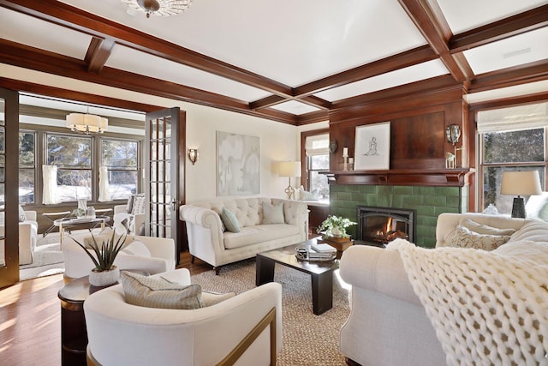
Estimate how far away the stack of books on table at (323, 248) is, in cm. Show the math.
Opposite edges: (310, 248), (335, 248)
Physical size: about 26.1 cm
Size in the image = 335 - 310 = 25 px
Focal length: about 280 px
Depth = focal length * physical size / size in the image = 280 * 26.1 / 25 = 292.3 cm
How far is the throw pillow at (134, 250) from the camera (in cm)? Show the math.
Opposite edges: (121, 250), (151, 256)
Physical size: about 26.2 cm
Size in the image = sqrt((151 - 121)^2 + (256 - 250)^2) = 31 px
Depth = focal length * physical size / size in the image = 280 * 26.2 / 31 = 236.6 cm
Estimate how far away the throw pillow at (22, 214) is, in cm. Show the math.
Opposite edges: (20, 204), (20, 222)
Physical size: about 26.6 cm
Size in the image = 222 - 204 = 18 px
Depth = focal length * physical size / size in the image = 280 * 26.6 / 18 = 413.8 cm
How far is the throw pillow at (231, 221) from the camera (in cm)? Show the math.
Opposite edges: (225, 207), (234, 232)
Physical size: about 37.1 cm
Size in the image = sqrt((234 - 225)^2 + (232 - 207)^2) = 27 px
Depth = focal length * physical size / size in the image = 280 * 37.1 / 27 = 384.7 cm
